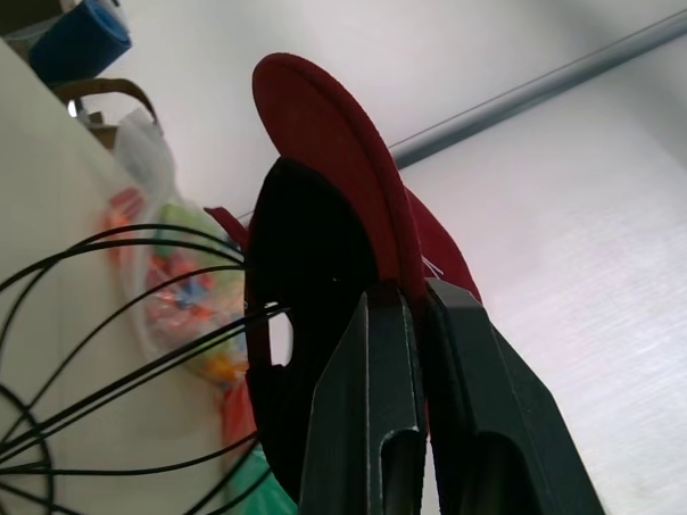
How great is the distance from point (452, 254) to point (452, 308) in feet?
0.267

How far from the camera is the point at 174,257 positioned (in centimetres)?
50.6

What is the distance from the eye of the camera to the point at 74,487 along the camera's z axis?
311mm

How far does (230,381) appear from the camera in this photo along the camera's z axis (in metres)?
0.536

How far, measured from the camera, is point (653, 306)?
69.2 centimetres

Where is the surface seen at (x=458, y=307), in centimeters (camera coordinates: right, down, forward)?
(2.0, 0.9, 7.7)

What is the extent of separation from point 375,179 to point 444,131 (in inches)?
33.44

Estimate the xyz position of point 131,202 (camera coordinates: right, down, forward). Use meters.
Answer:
(-0.245, -0.063, 0.512)

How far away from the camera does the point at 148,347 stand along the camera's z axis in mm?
449

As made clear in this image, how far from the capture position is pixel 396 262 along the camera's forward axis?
0.091 metres

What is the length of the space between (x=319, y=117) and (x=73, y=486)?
33.6 centimetres

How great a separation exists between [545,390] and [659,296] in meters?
0.782

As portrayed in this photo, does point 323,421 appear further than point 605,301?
No

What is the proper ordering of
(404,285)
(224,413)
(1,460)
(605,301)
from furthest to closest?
1. (605,301)
2. (224,413)
3. (1,460)
4. (404,285)

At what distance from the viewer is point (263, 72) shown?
13.6cm

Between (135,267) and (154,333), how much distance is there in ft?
0.239

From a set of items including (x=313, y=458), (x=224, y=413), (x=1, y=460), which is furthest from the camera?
(x=224, y=413)

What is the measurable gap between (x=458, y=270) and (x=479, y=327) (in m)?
0.083

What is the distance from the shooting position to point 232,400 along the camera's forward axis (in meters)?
0.522

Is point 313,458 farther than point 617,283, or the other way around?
point 617,283

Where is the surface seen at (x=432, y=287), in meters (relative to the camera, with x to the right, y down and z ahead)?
(0.017, 0.006, 0.087)

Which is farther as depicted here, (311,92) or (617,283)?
(617,283)

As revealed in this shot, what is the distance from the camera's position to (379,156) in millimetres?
93
